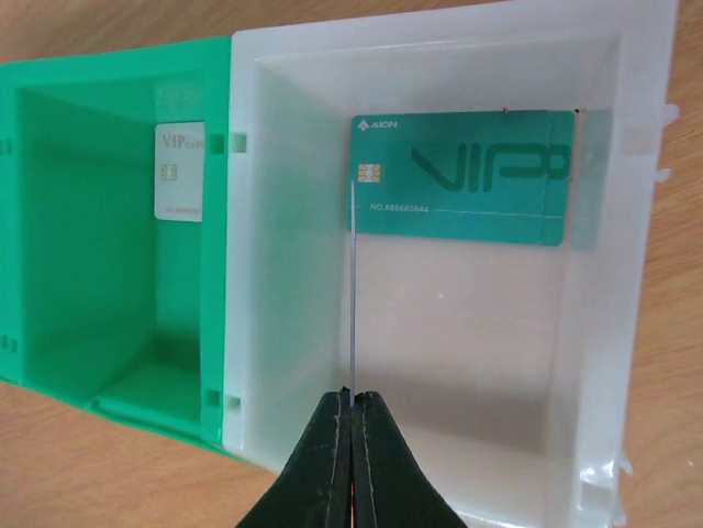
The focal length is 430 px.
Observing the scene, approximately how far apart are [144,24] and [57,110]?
0.292 feet

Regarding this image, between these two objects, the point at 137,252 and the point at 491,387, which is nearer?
the point at 491,387

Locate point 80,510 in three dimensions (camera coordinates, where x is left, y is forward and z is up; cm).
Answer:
(19.7, 31.5, -18.4)

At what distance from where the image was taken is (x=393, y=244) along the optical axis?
0.668 ft

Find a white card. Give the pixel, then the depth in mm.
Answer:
(182, 172), 243 mm

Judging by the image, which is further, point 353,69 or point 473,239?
point 473,239

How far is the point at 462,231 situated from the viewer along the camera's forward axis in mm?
189

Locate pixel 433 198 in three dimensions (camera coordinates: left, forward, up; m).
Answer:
(-0.038, 0.192, 0.028)

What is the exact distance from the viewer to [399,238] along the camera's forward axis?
0.202 m

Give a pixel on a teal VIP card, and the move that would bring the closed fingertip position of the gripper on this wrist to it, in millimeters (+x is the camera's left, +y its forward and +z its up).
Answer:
(460,180), offset (-48, 92, 68)

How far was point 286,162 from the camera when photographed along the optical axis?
0.523 feet

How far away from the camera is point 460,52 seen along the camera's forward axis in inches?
4.68

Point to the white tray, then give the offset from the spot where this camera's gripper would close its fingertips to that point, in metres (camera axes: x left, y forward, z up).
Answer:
(286, 220), offset (0.024, 0.069, 0.049)

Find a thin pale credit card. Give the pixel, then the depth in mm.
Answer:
(353, 285), 210 mm

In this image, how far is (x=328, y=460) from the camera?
6.5 centimetres

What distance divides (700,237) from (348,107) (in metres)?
0.146

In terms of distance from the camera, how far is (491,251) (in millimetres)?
187

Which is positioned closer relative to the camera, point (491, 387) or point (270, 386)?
point (270, 386)

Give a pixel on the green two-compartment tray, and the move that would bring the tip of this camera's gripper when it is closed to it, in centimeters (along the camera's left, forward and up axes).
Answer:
(110, 242), offset (12.8, 13.3, 4.4)

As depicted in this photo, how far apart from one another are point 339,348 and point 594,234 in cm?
13.9

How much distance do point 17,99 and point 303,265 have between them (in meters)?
0.141

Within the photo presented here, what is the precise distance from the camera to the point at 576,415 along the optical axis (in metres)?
0.115
